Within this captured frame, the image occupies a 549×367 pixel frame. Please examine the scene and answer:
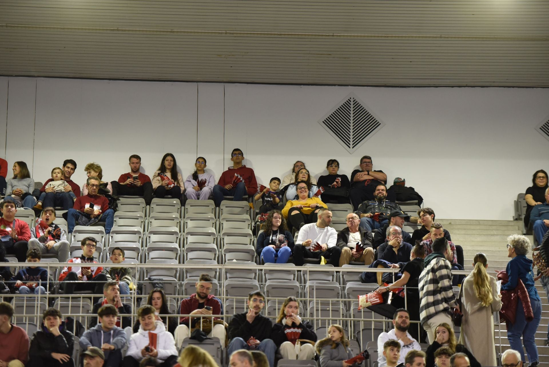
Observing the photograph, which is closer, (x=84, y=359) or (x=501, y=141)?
(x=84, y=359)

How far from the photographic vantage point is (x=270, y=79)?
1051 inches

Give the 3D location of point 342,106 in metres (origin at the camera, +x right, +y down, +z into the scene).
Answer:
(1.30, -1.47, 27.00)

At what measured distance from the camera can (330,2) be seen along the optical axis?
72.9 feet

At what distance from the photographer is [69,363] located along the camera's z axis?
13.0 metres

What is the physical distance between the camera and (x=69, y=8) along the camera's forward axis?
22644mm

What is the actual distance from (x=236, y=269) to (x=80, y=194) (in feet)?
23.3

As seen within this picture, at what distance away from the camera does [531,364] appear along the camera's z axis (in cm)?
1434

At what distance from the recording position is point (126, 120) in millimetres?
26431

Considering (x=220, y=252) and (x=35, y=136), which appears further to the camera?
(x=35, y=136)

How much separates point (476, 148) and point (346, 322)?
448 inches

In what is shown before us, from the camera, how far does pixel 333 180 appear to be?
24931 mm

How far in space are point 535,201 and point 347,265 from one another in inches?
244

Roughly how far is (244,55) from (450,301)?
11734 mm

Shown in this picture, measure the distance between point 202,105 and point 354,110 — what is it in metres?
2.90

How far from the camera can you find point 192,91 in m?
26.8

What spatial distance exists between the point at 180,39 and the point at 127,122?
283 cm

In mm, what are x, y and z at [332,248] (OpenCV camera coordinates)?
(760, 859, 18764)

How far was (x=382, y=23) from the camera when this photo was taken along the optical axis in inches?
909

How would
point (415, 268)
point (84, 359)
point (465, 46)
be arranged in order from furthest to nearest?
point (465, 46) > point (415, 268) > point (84, 359)

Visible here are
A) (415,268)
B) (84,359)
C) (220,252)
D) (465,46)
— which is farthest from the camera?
(465,46)

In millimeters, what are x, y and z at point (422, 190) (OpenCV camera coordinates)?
(2757, 136, 26492)
